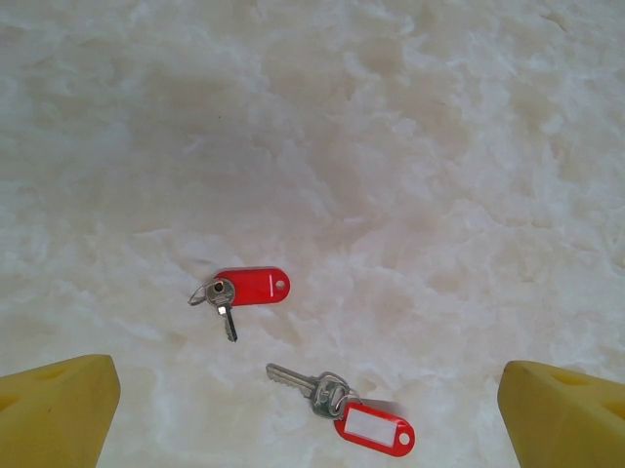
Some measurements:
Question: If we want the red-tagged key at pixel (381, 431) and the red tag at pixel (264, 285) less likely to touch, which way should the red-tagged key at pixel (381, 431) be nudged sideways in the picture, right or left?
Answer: right

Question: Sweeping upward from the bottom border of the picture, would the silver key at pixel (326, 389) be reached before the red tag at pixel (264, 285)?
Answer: yes

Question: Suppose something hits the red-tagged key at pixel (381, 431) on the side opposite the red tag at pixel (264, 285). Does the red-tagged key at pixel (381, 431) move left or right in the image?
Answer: left

